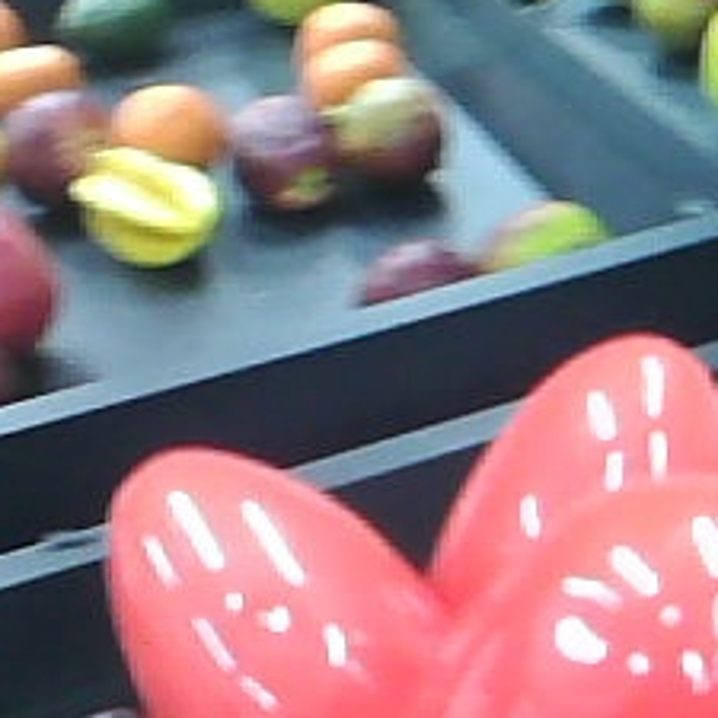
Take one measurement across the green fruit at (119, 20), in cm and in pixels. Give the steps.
Real size ≈ 9.7 cm
Edges: (55, 20), (173, 20)
Apparent size = 173 − 55 = 118 px
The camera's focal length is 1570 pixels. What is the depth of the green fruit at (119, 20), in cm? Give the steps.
Depth = focal length × real size ÷ apparent size = 1570 × 9.7 ÷ 118 = 129.1 cm
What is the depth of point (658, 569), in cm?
10.1
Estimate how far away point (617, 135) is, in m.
1.095
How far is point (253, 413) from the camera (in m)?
0.818
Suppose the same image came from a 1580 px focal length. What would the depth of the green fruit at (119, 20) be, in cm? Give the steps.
Depth = focal length × real size ÷ apparent size = 1580 × 9.7 ÷ 118 = 129.9 cm
